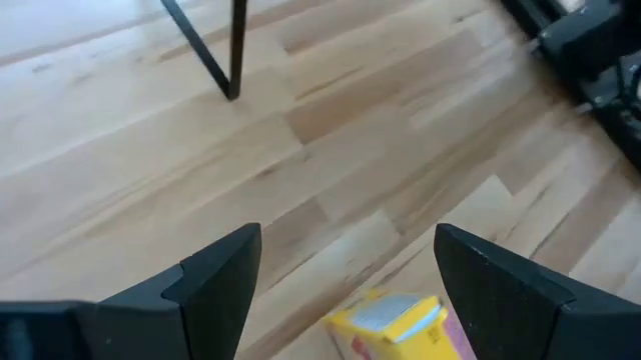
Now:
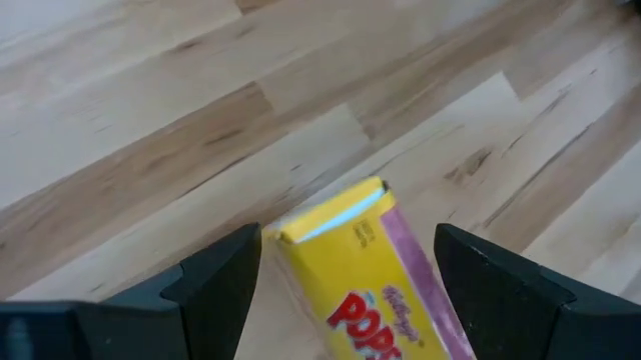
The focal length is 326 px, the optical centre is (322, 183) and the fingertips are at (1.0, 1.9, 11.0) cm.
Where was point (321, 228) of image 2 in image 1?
[406, 333]
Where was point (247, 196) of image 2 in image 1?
[316, 286]
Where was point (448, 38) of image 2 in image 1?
[453, 150]
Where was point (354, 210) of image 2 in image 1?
[424, 321]
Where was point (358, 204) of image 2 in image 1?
[425, 316]
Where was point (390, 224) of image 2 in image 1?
[447, 327]
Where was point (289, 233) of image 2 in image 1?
[389, 336]
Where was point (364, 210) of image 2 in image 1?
[431, 320]
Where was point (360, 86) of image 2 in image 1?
[392, 193]
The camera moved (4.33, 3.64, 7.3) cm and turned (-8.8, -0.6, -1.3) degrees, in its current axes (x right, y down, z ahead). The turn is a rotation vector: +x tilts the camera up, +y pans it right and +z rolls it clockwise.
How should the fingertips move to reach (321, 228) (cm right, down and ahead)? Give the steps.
In image 1: (406, 333)
Lens distortion: small
Corrected for the turn = (406, 333) rotated by (8.8, 0.6, 1.3) degrees = (402, 278)
Disparity in x = 402 - 321 = 81 px
Pixels from centre = 402 - 322 = 80 px
Depth = (focal length · move right - pixels from centre · move ahead) / disparity = (326 · 4.33 - 80 · 7.3) / 81 = (1411.58 - 584) / 81 = 827.58 / 81 = 10.2 cm
Right of the camera = (x - centre x) · depth / focal length = (321 - 322) · 10.2 / 326 = 0.0 cm
Down from the camera = (y - centre y) · depth / focal length = (228 - 183) · 10.2 / 326 = 1.4 cm
From the fingertips = (right, down, depth) - fingertips = (0.0, 1.4, 10.2) - (1.0, 1.9, 11.0) = (-1.0, -0.5, -0.8) cm
Between the fingers? yes
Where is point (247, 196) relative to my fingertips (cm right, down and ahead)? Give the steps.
In image 1: (316, 286)
Lens distortion: small
Corrected for the turn = (316, 286) rotated by (8.8, 0.6, 1.3) degrees = (318, 233)
Disparity in x = 318 - 247 = 71 px
Pixels from centre = 318 - 322 = -4 px
Depth = (focal length · move right - pixels from centre · move ahead) / disparity = (326 · 4.33 - (-4) · 7.3) / 71 = (1411.58 - (-29.2)) / 71 = 1440.78 / 71 = 20.3 cm
Right of the camera = (x - centre x) · depth / focal length = (247 - 322) · 20.3 / 326 = -4.7 cm
Down from the camera = (y - centre y) · depth / focal length = (196 - 183) · 20.3 / 326 = 0.8 cm
From the fingertips = (right, down, depth) - fingertips = (-4.7, 0.8, 20.3) - (1.0, 1.9, 11.0) = (-5.7, -1.1, 9.3) cm
Between the fingers? no
